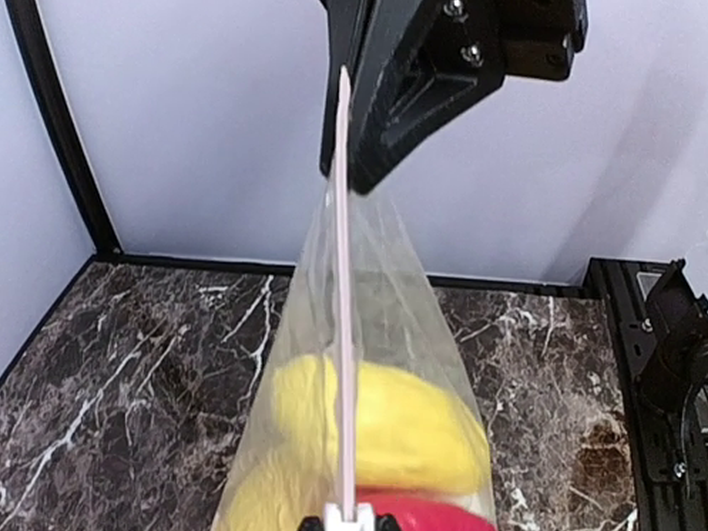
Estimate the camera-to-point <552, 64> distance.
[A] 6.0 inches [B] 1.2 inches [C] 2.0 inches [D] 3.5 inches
[A]
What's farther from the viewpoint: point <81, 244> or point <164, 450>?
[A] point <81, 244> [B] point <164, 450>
[A]
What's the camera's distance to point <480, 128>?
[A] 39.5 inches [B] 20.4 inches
[B]
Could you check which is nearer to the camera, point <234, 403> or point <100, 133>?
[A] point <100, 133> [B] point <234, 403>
[B]
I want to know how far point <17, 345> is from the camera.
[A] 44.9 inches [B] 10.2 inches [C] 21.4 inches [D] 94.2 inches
[C]
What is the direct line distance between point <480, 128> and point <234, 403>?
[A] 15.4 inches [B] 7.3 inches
[A]
